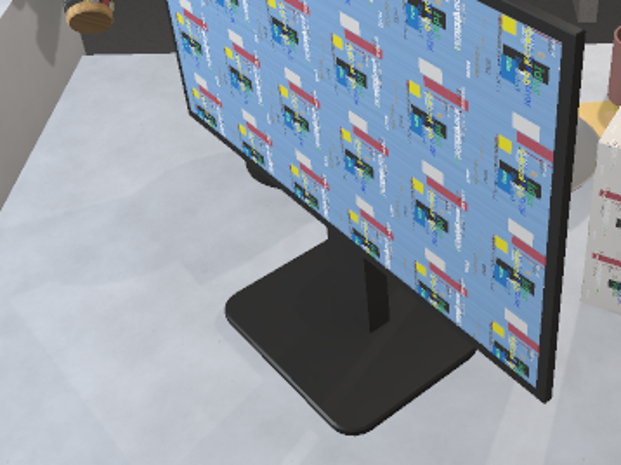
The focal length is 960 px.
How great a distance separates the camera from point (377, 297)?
91.1cm

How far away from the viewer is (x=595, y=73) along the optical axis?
124.2 centimetres

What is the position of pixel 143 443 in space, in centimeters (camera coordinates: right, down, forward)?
(-14.6, 18.6, 88.3)

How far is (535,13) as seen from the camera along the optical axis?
1.698 feet

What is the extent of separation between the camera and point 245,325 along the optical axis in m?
0.96

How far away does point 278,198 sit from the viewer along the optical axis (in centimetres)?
111.5

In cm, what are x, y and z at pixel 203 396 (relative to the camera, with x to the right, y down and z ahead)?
(-9.7, 15.1, 91.4)

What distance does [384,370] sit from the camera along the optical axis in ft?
2.95

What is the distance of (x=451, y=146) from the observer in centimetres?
64.5

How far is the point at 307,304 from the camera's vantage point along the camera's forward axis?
97.2 cm

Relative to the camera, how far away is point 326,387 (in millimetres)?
892
